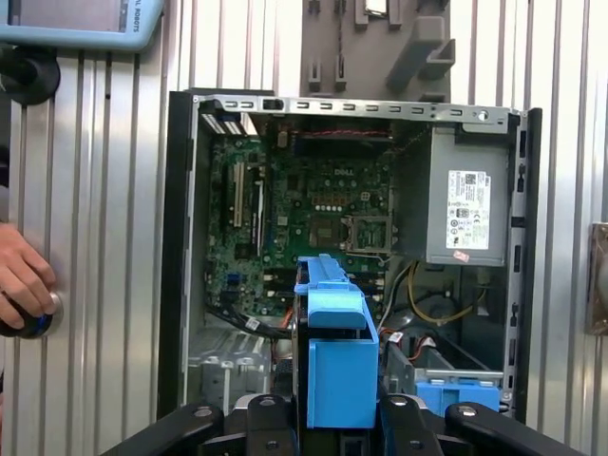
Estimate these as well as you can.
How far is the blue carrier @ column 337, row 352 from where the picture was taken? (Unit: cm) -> 11.1 cm
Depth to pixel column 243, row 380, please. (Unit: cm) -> 38.0 cm
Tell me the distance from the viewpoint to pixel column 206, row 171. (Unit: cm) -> 50.1 cm
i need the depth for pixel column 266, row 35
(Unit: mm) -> 534 mm
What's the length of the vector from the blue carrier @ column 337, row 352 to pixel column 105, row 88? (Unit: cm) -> 57.0 cm
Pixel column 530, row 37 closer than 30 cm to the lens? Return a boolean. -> false
